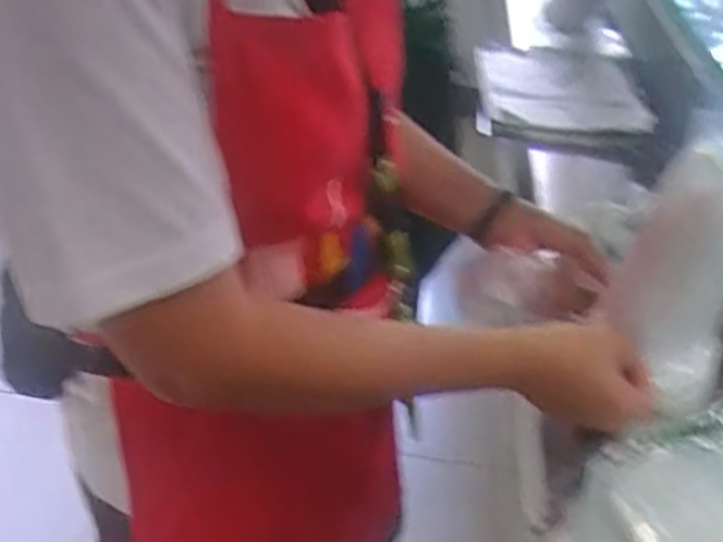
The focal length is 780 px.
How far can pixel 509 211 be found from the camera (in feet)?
2.33

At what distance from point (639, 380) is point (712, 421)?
0.10 metres

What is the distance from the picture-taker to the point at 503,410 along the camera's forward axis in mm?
1592

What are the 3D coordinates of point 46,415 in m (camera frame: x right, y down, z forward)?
(-0.699, 0.320, 1.729)

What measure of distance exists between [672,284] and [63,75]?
1.406 ft

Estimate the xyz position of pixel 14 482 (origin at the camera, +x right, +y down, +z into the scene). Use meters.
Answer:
(-0.722, 0.441, 1.623)

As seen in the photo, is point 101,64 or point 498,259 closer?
point 101,64

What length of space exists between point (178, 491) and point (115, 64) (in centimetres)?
30.2

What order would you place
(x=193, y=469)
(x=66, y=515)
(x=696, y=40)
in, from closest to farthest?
(x=193, y=469), (x=696, y=40), (x=66, y=515)

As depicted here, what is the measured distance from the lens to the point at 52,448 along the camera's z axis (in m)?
1.65

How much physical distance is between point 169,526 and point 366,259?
23.8 centimetres

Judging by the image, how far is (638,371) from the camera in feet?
1.87

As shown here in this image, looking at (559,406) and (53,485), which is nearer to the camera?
(559,406)

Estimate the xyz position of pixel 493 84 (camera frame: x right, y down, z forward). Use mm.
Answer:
(203, -287, 1206)

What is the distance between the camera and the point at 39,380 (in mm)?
605

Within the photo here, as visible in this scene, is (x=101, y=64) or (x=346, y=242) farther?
(x=346, y=242)

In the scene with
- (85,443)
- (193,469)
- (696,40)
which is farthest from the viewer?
(696,40)

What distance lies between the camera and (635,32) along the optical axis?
1405 mm

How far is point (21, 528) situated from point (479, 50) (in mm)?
1231

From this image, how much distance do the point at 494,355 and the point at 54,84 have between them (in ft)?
1.03

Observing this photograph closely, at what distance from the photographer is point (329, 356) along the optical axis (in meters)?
0.48

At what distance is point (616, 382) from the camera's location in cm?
56.3

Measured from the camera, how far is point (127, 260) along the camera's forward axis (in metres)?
0.38
